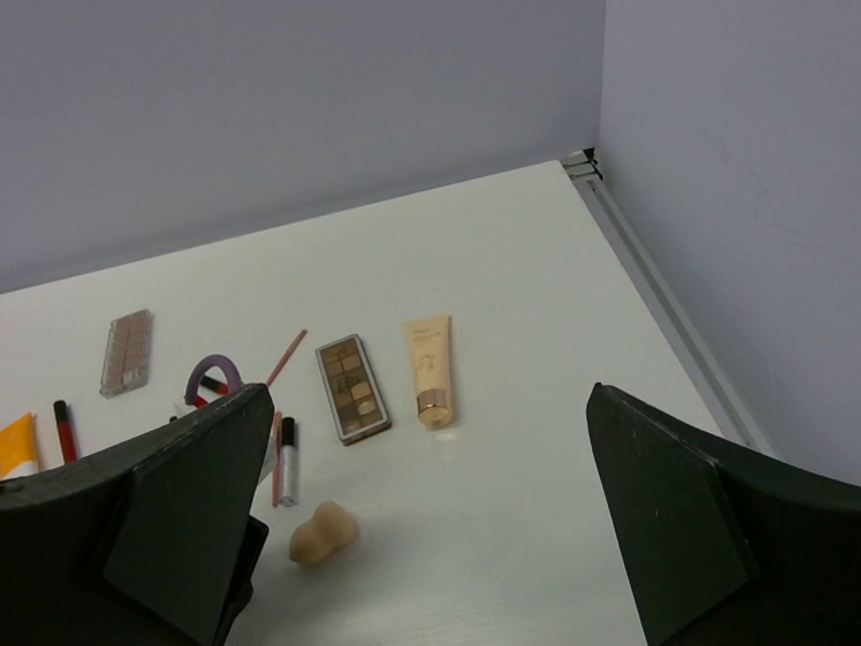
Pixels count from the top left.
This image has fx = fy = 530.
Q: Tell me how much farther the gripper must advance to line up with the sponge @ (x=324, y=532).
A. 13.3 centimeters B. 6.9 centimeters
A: B
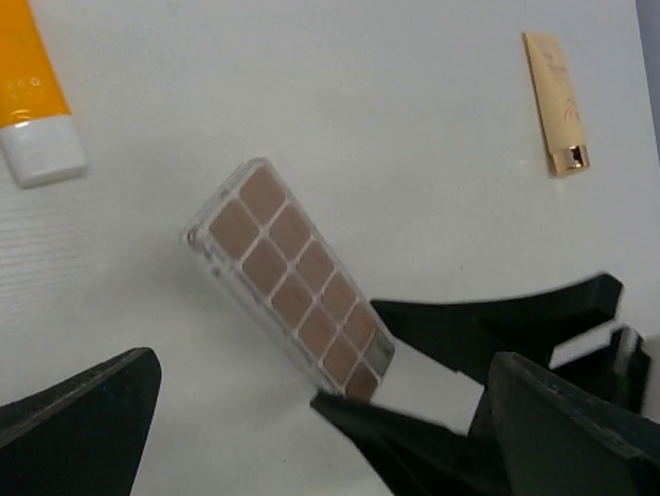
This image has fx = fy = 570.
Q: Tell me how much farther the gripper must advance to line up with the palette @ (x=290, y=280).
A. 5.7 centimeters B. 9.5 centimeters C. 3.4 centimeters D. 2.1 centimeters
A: A
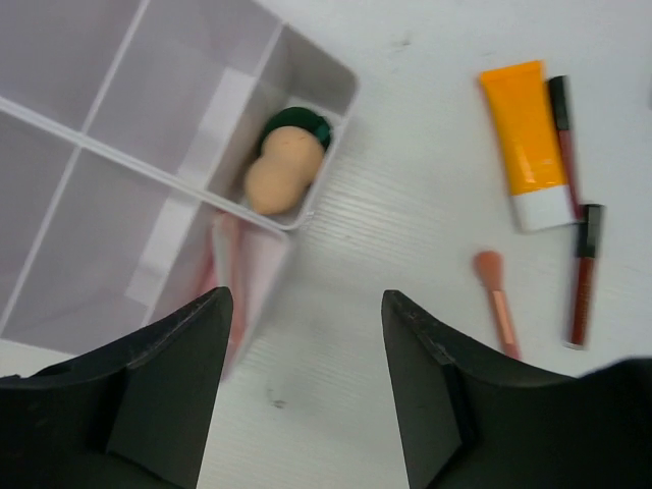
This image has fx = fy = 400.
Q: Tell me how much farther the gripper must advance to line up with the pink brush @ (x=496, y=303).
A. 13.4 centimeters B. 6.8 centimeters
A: B
